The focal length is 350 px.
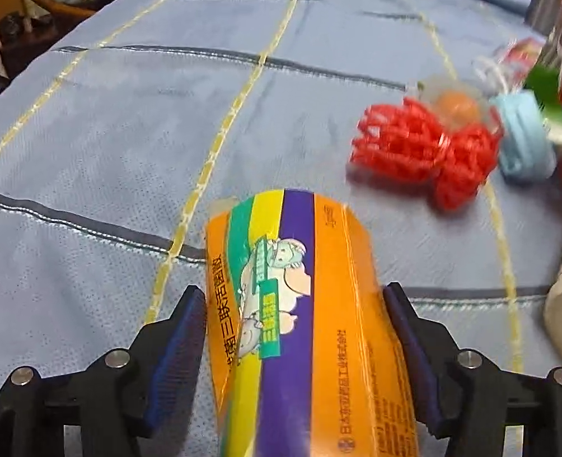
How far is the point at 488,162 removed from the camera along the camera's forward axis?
5.54 inches

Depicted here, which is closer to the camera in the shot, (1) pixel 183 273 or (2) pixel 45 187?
(1) pixel 183 273

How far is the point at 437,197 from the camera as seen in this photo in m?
0.157

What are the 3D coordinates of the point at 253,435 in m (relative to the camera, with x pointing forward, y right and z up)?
(0.074, -0.007, -0.051)

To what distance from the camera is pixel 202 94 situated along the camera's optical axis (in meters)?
0.209

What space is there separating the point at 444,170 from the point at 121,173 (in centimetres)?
16.2

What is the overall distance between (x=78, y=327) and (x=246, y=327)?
0.077 metres

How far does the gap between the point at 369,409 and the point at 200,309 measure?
6.1cm

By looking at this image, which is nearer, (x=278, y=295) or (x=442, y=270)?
(x=278, y=295)

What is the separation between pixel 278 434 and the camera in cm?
7.2

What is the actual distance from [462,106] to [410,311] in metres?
0.142

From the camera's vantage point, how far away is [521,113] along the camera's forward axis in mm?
171

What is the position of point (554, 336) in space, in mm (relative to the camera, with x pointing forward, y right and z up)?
(118, 127, -54)

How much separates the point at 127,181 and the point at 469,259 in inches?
6.86

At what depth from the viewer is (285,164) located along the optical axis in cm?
17.6

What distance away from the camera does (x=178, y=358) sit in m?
0.085

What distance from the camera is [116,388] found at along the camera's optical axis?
0.215ft

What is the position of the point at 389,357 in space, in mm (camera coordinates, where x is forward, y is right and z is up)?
(91, 31, -38)

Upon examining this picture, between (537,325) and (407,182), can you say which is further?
(407,182)

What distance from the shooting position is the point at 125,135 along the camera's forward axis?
7.26 inches

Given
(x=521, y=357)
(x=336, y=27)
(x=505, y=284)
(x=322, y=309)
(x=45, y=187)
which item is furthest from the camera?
(x=336, y=27)

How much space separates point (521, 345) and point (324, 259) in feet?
0.341

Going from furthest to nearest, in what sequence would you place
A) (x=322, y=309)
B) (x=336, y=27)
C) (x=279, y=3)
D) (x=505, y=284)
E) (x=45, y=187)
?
(x=279, y=3)
(x=336, y=27)
(x=45, y=187)
(x=505, y=284)
(x=322, y=309)
